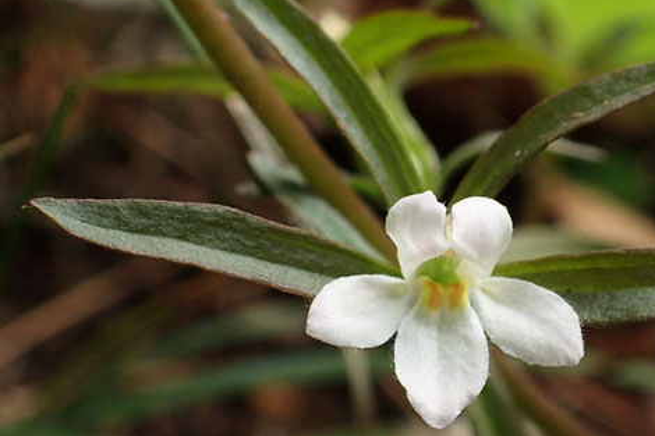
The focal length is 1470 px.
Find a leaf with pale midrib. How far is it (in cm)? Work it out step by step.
Location: (212, 240)
Edges: (34, 206), (393, 270)
Apparent span = sqrt((393 - 34)**2 + (270 - 206)**2) = 365 px
True span ~ 2.1 cm
Distance = focal length * true span / apparent span = 1470 * 2.1 / 365 = 8.5 cm
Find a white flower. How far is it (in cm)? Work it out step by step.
Location: (446, 307)
Edges: (324, 287), (580, 329)
Apparent span = sqrt((580 - 324)**2 + (329 - 287)**2) = 259 px
True span ~ 1.4 cm
Distance = focal length * true span / apparent span = 1470 * 1.4 / 259 = 7.9 cm
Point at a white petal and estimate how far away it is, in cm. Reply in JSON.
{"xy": [441, 361], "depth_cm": 8.1}
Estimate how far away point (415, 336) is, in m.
0.08
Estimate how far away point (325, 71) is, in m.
0.09
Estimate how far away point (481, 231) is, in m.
0.08
